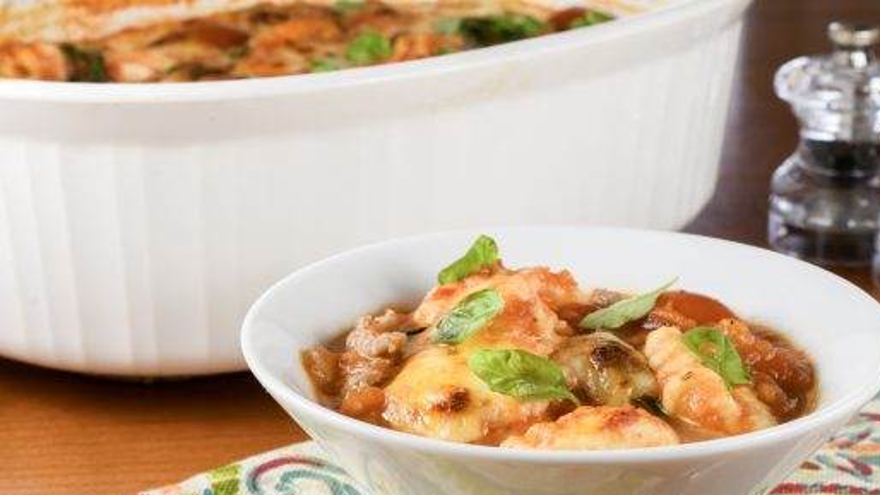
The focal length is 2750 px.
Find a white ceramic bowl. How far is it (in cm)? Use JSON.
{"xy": [576, 490], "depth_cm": 56.2}
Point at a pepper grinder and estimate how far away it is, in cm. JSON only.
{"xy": [839, 149], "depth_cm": 89.3}
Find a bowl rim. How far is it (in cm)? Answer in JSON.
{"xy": [569, 456], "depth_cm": 55.1}
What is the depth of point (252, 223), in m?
0.724
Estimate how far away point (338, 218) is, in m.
0.734
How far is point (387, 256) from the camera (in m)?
0.659
